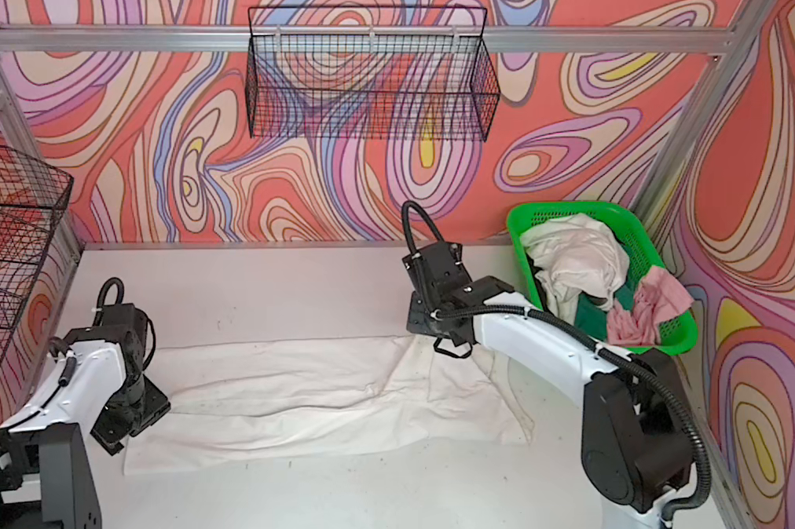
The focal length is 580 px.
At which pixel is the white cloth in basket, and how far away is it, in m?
(569, 256), 1.064 m
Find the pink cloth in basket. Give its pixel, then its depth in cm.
(658, 297), 103.8 cm
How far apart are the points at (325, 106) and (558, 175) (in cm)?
49.4
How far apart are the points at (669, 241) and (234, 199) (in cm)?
87.8
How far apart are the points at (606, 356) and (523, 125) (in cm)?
63.5
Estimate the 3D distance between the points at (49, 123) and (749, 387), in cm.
126.8
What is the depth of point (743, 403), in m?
0.934
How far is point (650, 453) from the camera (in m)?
0.531
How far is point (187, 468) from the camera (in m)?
0.910
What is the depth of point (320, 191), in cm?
119.5
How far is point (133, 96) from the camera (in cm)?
102.3
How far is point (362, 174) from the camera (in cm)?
116.0
